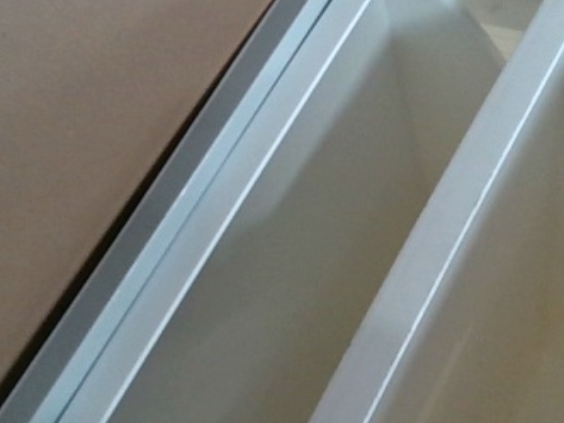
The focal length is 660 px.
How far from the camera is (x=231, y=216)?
0.589 ft

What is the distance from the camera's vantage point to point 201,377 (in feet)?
0.615

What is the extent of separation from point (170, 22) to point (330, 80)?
5.0cm

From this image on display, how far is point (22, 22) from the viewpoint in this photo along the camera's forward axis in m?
0.142

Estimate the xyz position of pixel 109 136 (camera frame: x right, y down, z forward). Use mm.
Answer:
(-43, -19, 171)

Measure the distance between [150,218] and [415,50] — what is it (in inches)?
4.24

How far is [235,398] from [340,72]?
0.106 m

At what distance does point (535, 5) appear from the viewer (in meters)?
0.204

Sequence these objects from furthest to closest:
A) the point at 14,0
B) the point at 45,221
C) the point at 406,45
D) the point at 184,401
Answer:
the point at 406,45 → the point at 184,401 → the point at 45,221 → the point at 14,0

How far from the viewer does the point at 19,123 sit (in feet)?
0.486

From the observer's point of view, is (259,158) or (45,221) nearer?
(45,221)

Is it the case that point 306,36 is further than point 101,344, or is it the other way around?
point 306,36

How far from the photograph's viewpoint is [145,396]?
6.66 inches

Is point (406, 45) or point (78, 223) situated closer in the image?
point (78, 223)

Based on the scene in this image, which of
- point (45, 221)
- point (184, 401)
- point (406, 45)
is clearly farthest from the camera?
point (406, 45)

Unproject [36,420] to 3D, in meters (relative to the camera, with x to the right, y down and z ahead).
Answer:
(-0.059, 0.051, 0.158)

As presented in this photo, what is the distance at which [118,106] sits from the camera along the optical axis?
0.170m

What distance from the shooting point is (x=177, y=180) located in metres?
0.181

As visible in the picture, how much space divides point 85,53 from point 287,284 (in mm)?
94

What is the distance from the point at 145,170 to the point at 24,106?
4.3 cm

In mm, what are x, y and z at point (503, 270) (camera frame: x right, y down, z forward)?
(71, 19, 206)

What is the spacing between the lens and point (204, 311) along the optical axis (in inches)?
7.13
